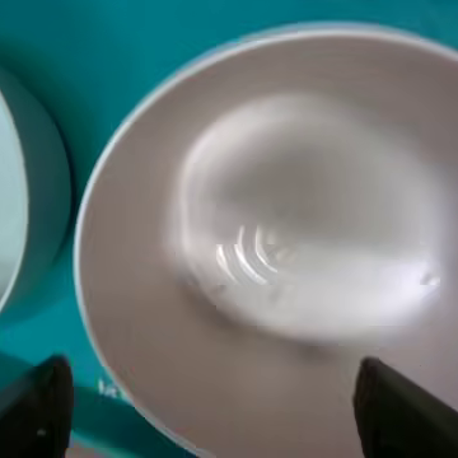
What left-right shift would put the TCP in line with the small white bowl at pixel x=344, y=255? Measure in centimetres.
Just about 4.4 cm to the right.

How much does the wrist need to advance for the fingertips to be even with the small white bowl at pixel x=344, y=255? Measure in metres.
0.050 m ahead.

